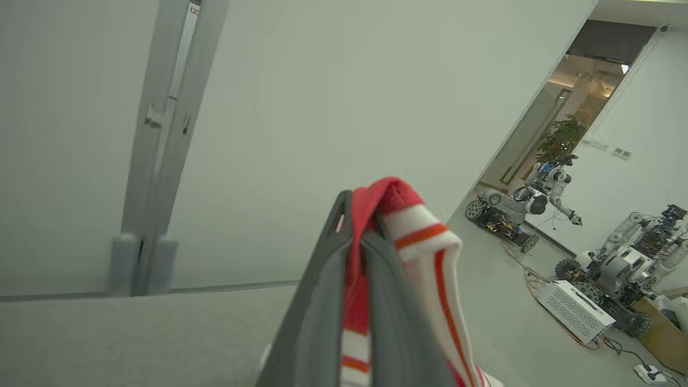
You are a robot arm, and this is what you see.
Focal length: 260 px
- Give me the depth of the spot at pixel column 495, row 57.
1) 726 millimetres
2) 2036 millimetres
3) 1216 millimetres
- 1
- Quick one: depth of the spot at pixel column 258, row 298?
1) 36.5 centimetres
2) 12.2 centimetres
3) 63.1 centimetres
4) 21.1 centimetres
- 1
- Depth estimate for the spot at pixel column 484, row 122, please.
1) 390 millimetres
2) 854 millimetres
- 2
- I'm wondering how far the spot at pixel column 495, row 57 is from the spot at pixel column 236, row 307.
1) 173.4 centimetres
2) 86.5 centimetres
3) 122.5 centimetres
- 2
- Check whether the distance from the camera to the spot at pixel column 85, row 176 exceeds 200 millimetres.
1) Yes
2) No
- 1
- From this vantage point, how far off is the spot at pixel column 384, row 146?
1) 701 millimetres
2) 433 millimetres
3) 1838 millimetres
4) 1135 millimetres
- 1
